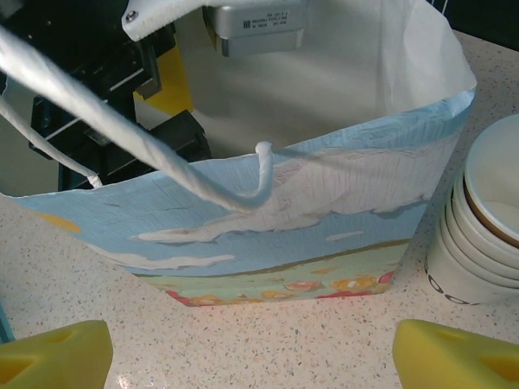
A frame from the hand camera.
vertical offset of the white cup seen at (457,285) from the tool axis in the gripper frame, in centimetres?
9.5 down
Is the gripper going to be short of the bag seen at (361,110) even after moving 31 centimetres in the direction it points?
no
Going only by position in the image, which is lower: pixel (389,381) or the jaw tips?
pixel (389,381)
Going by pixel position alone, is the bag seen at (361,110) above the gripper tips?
yes
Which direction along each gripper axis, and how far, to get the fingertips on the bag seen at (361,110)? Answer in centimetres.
8.2 to the right, then 2.9 up, then 18.7 forward
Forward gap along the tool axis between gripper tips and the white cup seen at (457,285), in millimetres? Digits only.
140
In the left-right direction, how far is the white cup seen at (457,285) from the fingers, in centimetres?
16.2 to the right
